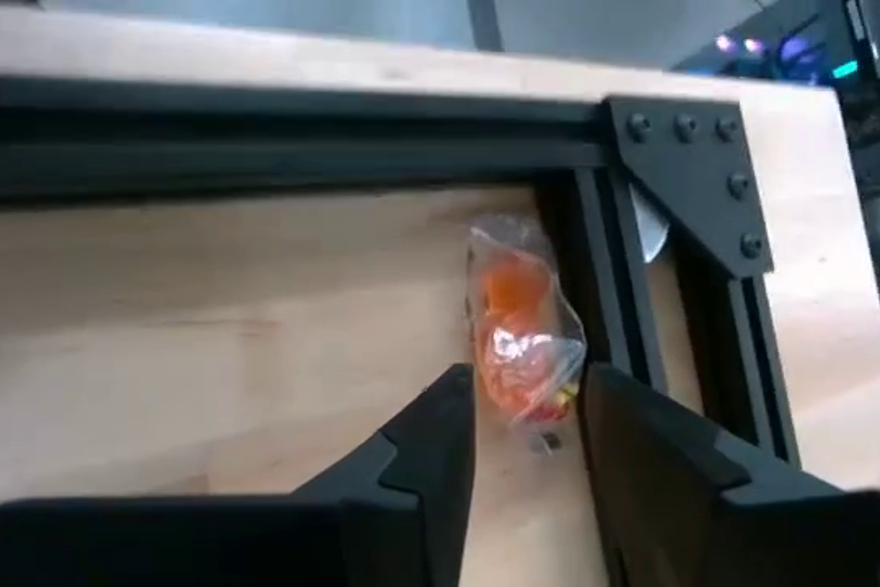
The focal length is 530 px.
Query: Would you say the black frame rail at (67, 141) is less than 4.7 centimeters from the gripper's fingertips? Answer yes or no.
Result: no
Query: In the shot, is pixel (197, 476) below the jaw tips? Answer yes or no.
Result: yes
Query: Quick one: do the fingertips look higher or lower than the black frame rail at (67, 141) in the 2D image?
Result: lower
